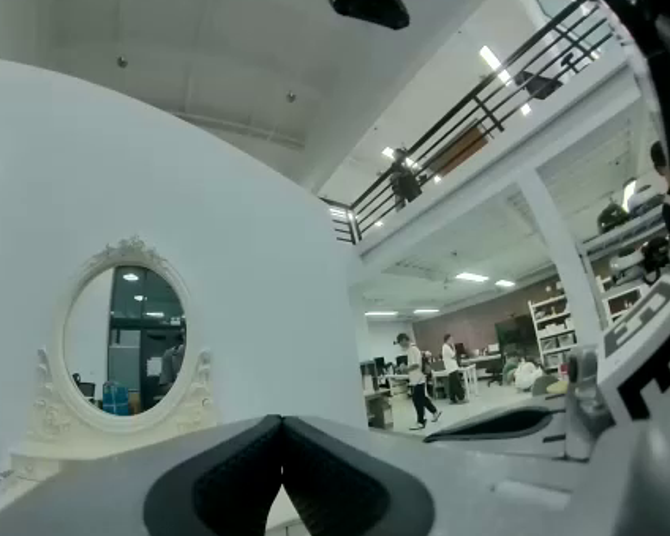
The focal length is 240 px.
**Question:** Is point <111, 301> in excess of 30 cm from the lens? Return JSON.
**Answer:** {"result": true}

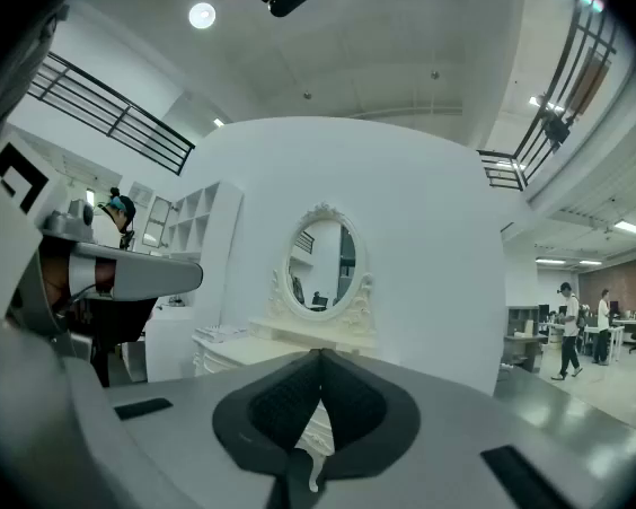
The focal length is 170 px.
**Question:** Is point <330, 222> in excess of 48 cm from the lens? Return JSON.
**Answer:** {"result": true}

